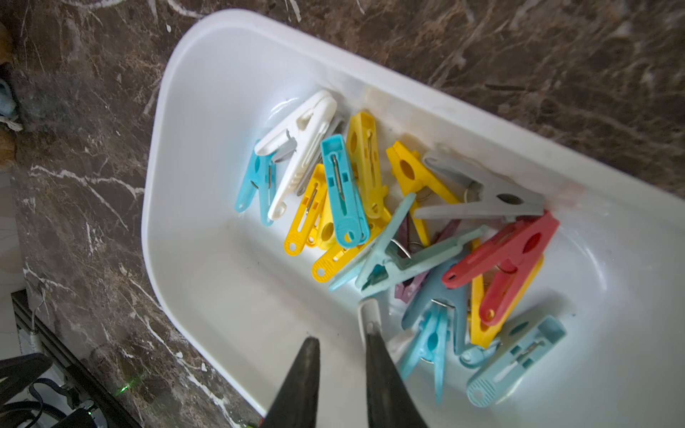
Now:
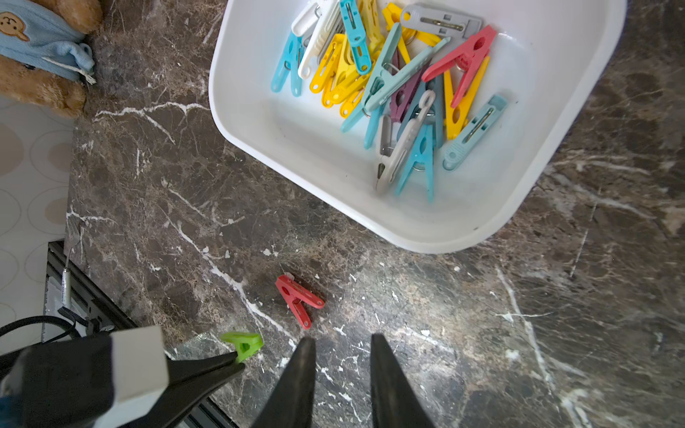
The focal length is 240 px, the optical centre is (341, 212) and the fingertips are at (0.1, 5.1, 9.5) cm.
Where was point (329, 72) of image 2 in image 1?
[311, 223]
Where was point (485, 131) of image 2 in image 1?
[528, 367]
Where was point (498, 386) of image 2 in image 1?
out of view
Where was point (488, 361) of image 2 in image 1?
out of view
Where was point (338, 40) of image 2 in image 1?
[320, 178]
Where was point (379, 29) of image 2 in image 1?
[381, 191]
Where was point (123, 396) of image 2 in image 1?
out of view
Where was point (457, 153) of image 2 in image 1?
[485, 395]
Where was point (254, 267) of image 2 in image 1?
[234, 390]
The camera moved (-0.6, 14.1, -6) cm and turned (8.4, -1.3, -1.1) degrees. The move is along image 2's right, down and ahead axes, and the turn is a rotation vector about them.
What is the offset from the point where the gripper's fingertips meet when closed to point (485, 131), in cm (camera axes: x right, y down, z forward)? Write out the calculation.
Match in image 1: (528, 367)
Lens distortion: small
With the camera's turn undone = (528, 367) rotated by (-8.4, 1.3, 1.1) degrees = (556, 431)
Disparity in y = 431 - 131 = 300 px
Pixels from centre = 431 - 212 = 219 px
Depth = (focal length · move down - pixels from centre · move ahead) / disparity = (240 · 14.1 - 219 · (-6)) / 300 = (3384 - (-1314)) / 300 = 4698 / 300 = 15.7 cm
Right of the camera ≈ 9.5 cm
Down from the camera ≈ -4.9 cm
Offset = (right, down, depth) - fingertips = (9.5, -4.9, 15.7) - (0.1, 5.1, 9.5) = (9.4, -10.0, 6.2) cm
Would closing now pinch that exact spot? no
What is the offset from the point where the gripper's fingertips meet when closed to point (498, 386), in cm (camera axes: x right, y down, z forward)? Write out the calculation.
Match in image 1: out of view, so can't triangulate
Depth by eye ≈ 18.3 cm
Right of the camera ≈ 12.0 cm
Down from the camera ≈ 12.4 cm
Offset = (right, down, depth) - fingertips = (12.0, 12.4, 18.3) - (0.1, 5.1, 9.5) = (11.9, 7.3, 8.8) cm
Would closing now pinch that exact spot? no
